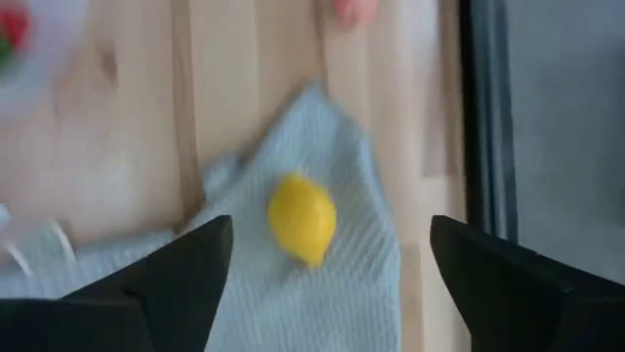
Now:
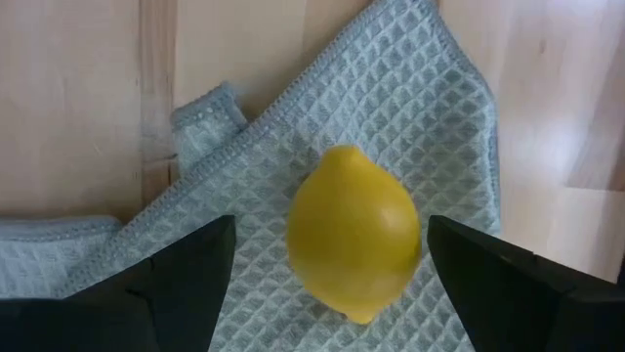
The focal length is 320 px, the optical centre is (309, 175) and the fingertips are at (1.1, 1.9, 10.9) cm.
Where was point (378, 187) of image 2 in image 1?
[312, 193]
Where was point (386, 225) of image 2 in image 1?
[317, 211]
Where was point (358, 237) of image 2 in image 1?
[307, 213]
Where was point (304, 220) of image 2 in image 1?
[280, 211]
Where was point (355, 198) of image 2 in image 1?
[303, 195]
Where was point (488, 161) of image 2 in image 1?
[369, 166]
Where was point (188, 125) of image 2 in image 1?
[212, 174]
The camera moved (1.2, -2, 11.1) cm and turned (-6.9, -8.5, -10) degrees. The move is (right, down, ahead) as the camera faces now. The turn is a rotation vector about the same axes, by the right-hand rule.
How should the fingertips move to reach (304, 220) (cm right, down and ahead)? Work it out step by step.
In image 1: (280, 211)
Lens distortion: small
Without the rotation = (280, 211) rotated by (6.9, 8.5, 10) degrees = (325, 171)
Disparity in y = 171 − 220 = -49 px
Pixels from centre = 171 − 175 = -4 px
Depth = (focal length × move down − pixels from centre × move ahead) / disparity = (320 × (-2) − (-4) × 11.1) / (-49) = (-640 − (-44.4)) / (-49) = -595.6 / (-49) = 12.2 cm
Right of the camera = (x − centre x) × depth / focal length = (304 − 309) × 12.2 / 320 = -0.2 cm
Down from the camera = (y − centre y) × depth / focal length = (220 − 175) × 12.2 / 320 = 1.7 cm
From the fingertips = (right, down, depth) − fingertips = (-0.2, 1.7, 12.2) − (1.1, 1.9, 10.9) = (-1.3, -0.2, 1.3) cm
Between the fingers? maybe
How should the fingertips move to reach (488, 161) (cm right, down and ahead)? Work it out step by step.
In image 1: (369, 166)
Lens distortion: small
Without the rotation = (369, 166) rotated by (6.9, 8.5, 10) degrees = (425, 142)
Disparity in x = 425 − 488 = -63 px
Pixels from centre = 425 − 309 = 116 px
Depth = (focal length × move right − pixels from centre × move ahead) / disparity = (320 × 1.2 − 116 × 11.1) / (-63) = (384 − 1287.6) / (-63) = -903.6 / (-63) = 14.3 cm
Right of the camera = (x − centre x) × depth / focal length = (488 − 309) × 14.3 / 320 = 8.0 cm
Down from the camera = (y − centre y) × depth / focal length = (161 − 175) × 14.3 / 320 = -0.6 cm
From the fingertips = (right, down, depth) − fingertips = (8.0, -0.6, 14.3) − (1.1, 1.9, 10.9) = (6.9, -2.5, 3.4) cm
Between the fingers? no
